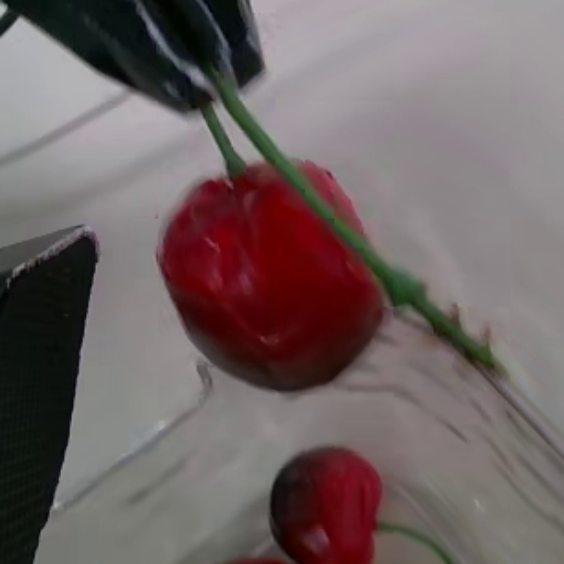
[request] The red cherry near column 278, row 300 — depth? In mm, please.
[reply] roughly 88 millimetres
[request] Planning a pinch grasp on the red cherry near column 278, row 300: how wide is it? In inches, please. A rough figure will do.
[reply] roughly 1 inch
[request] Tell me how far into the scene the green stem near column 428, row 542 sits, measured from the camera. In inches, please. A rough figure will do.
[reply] roughly 8 inches
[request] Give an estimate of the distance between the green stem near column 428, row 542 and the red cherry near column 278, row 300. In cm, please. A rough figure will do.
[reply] roughly 14 centimetres
